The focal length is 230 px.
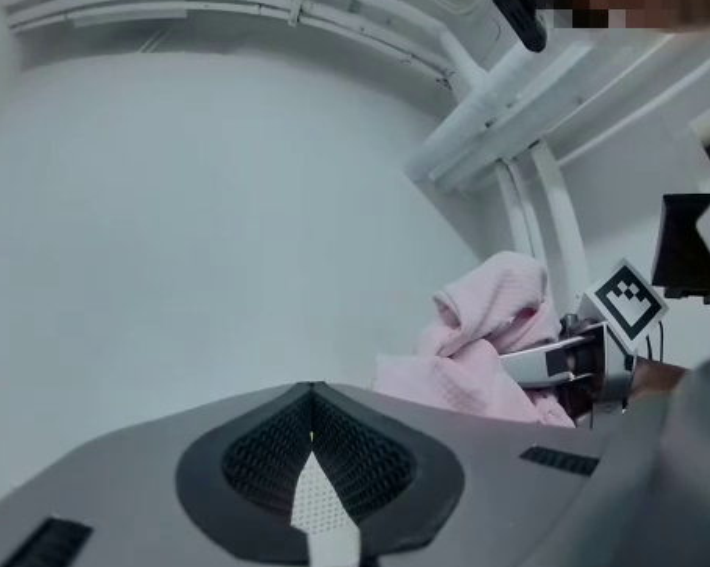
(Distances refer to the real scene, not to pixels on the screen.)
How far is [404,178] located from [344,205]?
1.360ft

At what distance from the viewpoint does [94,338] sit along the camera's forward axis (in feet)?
1.47

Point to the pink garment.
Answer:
(488, 335)

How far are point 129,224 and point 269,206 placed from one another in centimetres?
51.0

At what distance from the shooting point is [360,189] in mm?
1001

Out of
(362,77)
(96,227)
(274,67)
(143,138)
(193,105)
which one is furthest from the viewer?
(362,77)

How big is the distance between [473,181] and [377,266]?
84.7cm

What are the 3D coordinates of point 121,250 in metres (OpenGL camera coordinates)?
(-0.746, 0.096, -0.530)

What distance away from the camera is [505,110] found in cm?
83.2

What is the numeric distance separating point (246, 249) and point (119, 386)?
60.5 centimetres

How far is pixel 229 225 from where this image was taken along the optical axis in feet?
2.35

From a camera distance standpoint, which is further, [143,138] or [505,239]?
[505,239]

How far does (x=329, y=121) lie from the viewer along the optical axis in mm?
1024

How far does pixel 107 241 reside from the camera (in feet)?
1.67

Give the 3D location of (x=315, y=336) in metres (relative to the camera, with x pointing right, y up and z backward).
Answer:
(-0.131, -0.181, -0.778)

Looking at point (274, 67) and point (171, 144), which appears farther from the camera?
point (274, 67)

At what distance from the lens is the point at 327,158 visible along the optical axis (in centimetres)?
96.2

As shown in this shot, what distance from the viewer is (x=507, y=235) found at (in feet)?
4.07
